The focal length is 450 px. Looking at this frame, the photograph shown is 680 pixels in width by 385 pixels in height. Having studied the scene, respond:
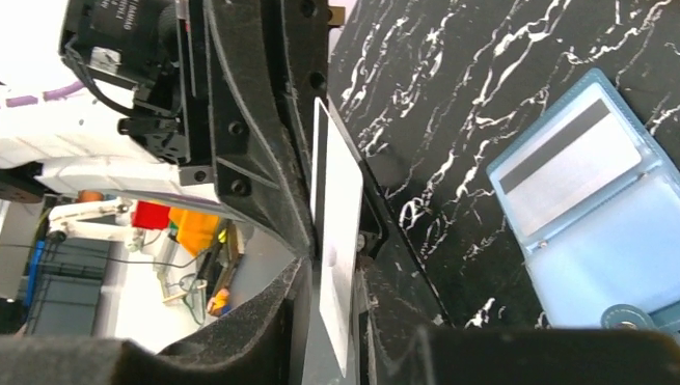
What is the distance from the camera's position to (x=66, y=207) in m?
1.399

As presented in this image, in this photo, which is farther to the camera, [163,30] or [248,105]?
[163,30]

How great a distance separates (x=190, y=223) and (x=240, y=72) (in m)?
0.882

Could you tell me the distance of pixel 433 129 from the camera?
0.432 meters

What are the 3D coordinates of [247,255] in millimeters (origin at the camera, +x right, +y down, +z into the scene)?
(-179, 124, 875)

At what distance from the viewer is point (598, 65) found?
290 millimetres

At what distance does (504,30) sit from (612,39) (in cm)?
10.6

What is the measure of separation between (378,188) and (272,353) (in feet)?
1.381

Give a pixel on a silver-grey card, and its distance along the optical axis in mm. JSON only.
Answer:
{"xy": [569, 170], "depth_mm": 275}

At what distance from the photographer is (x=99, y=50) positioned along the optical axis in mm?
252

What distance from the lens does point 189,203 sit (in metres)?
0.581

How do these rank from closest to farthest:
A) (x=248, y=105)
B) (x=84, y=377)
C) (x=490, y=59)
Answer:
(x=84, y=377), (x=248, y=105), (x=490, y=59)

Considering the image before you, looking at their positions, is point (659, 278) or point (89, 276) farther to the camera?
point (89, 276)

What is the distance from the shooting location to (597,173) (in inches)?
10.19

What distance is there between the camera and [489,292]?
0.322 metres

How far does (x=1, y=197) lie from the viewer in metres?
0.465

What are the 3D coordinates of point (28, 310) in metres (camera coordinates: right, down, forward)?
(-1.744, 0.664, 2.520)

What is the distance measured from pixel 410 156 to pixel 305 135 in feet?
0.915
